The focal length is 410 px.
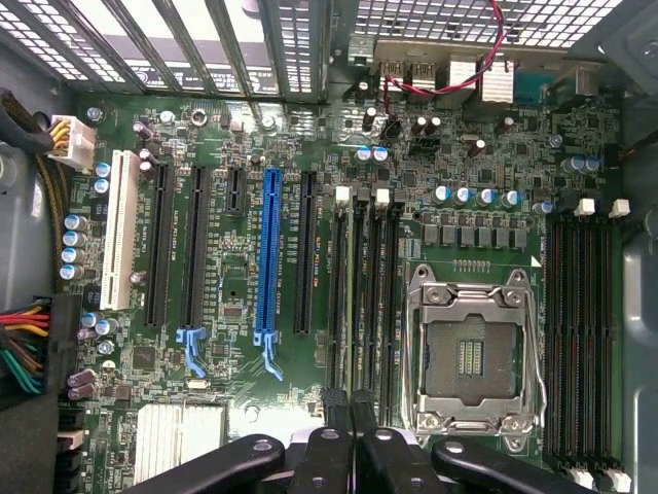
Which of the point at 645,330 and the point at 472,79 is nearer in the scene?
the point at 472,79

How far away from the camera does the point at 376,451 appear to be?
0.301ft

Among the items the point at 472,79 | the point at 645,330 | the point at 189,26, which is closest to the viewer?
the point at 189,26

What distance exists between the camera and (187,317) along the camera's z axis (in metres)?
0.222

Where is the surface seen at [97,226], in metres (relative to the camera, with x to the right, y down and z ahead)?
(-0.130, -0.014, 0.226)

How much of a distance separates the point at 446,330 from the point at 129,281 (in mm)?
178

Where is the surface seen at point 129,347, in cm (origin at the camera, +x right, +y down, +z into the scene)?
(-11.1, 5.3, 22.3)

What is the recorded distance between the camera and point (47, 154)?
205mm

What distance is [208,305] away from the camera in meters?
0.226

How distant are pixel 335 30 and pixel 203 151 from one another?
0.098m

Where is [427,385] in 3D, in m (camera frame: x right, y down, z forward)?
(0.055, 0.074, 0.224)

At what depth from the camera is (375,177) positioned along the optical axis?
23.4 cm

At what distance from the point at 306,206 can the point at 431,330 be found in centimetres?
9.8

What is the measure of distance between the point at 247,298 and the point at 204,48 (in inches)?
5.03

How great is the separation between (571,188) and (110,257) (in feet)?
0.864

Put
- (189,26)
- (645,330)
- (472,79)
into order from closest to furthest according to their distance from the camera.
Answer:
(189,26) < (472,79) < (645,330)

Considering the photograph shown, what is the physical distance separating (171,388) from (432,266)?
0.529 ft

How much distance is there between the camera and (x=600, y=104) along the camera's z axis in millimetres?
241

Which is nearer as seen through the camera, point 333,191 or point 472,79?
point 472,79

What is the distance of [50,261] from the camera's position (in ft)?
0.728

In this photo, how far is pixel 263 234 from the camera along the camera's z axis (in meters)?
0.223

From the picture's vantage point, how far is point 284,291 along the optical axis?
228 mm
